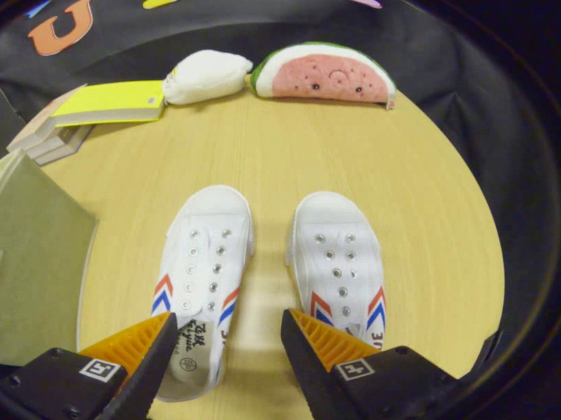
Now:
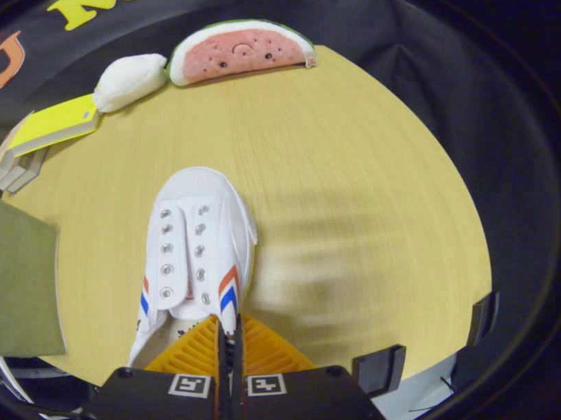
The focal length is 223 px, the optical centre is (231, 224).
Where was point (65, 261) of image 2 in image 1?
[100, 260]
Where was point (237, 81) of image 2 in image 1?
[320, 106]
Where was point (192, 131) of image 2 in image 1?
[282, 148]
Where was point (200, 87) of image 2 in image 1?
[282, 103]
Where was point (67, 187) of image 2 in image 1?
[115, 174]
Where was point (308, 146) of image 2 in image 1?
[395, 190]
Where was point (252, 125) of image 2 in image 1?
[344, 157]
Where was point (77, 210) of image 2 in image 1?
[127, 203]
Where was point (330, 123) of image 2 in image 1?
[409, 171]
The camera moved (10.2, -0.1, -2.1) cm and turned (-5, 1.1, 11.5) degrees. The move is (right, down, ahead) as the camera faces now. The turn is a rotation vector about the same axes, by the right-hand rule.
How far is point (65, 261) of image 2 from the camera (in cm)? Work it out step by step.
In image 1: (100, 260)
Lens distortion: too large to triangulate
Depth by eye ≈ 28.8 cm
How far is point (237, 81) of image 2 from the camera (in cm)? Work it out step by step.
In image 1: (320, 106)
Lens distortion: too large to triangulate
Depth by eye ≈ 35.3 cm
